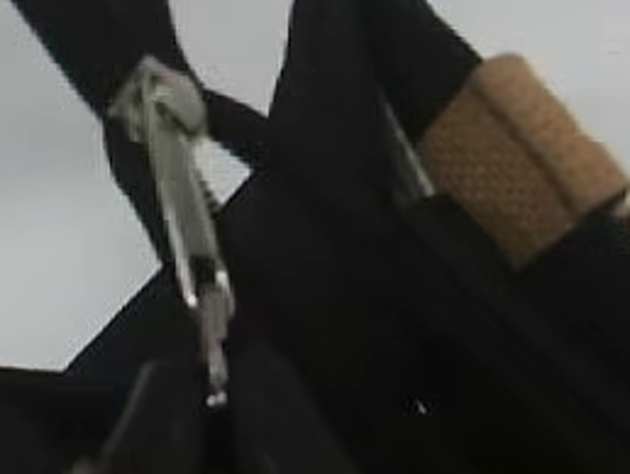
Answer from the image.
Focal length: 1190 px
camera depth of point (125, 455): 9.7 centimetres
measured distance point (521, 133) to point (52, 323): 18.6 centimetres
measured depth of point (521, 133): 18.2 centimetres
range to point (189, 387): 11.0 centimetres
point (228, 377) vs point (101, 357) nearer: Point (228, 377)
